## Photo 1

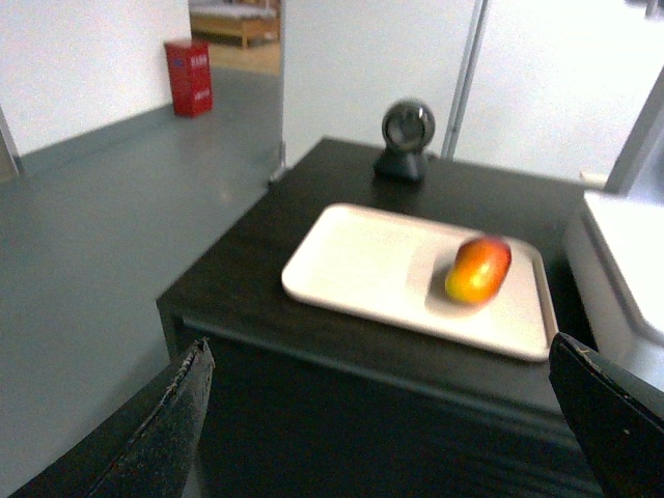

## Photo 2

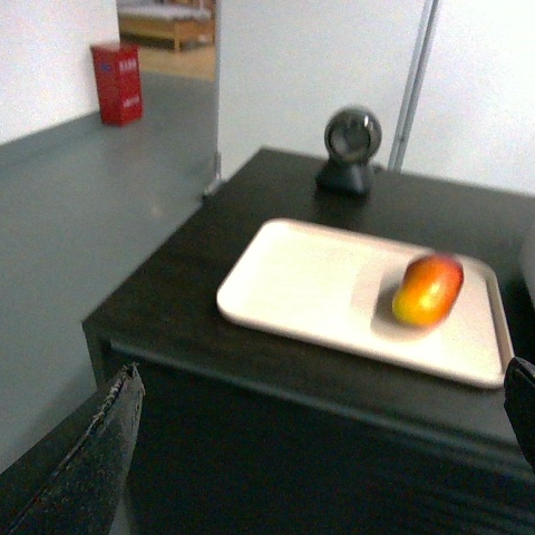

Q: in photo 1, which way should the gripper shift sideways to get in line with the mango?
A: Right
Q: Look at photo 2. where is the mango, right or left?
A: Right
